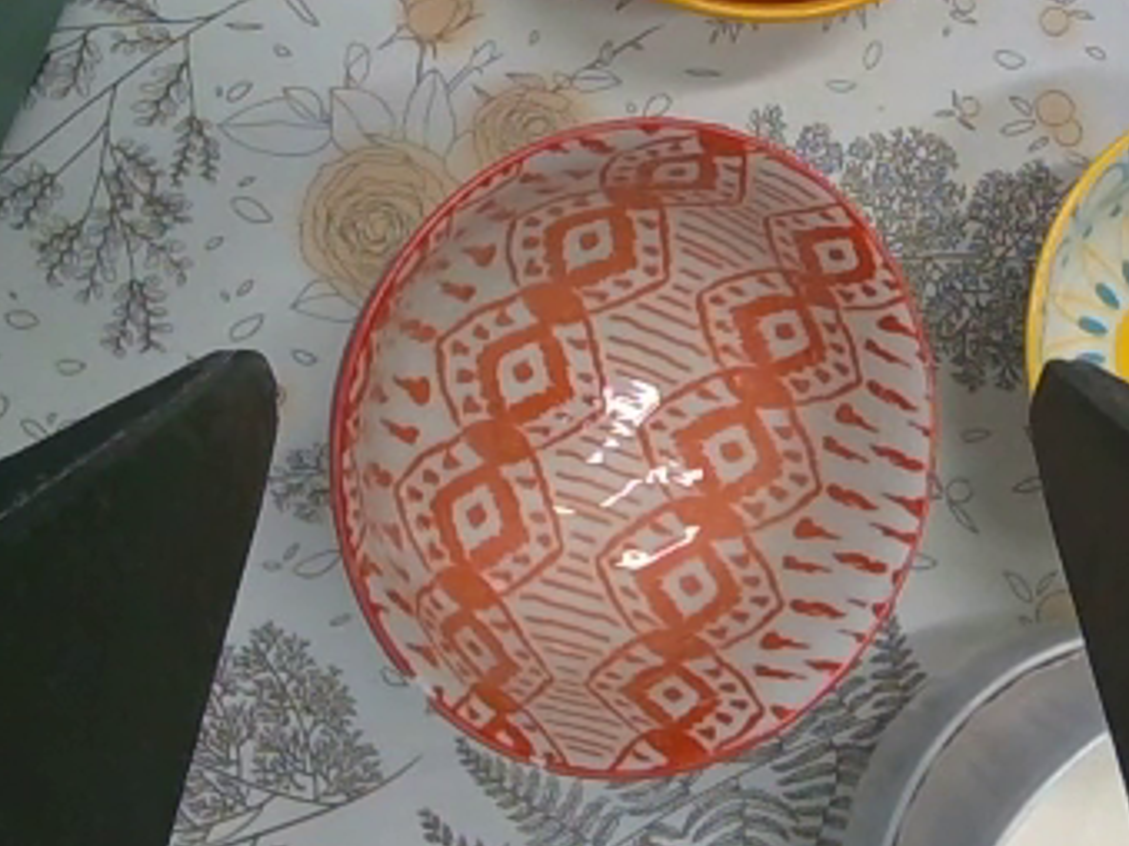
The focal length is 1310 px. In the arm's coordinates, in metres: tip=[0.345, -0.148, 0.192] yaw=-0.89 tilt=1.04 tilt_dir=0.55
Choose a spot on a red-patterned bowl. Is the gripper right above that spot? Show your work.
Red-patterned bowl: pixel (634, 401)
Where the gripper would land: (530, 405)
Offset right in the picture ≈ 0.023 m
Offset up in the picture ≈ 0.001 m
Picture right, in the arm's axes = (cos(yaw), sin(yaw)) = (cos(-0.89), sin(-0.89)) = (0.629, -0.777)
Picture up, in the arm's axes = (-sin(yaw), cos(yaw)) = (0.777, 0.629)
Move = offset right × picture right + offset up × picture up = 0.023 × (0.629, -0.777) + 0.001 × (0.777, 0.629) = (0.015, -0.017) m
New position = tip + move = (0.345, -0.148) + (0.015, -0.017) = (0.360, -0.165) m
Length of the move = √(0.015² + (-0.017)²) = 0.023 m
Lined up (within 0.02 m)? 0.023 ≥ 0.02, so no
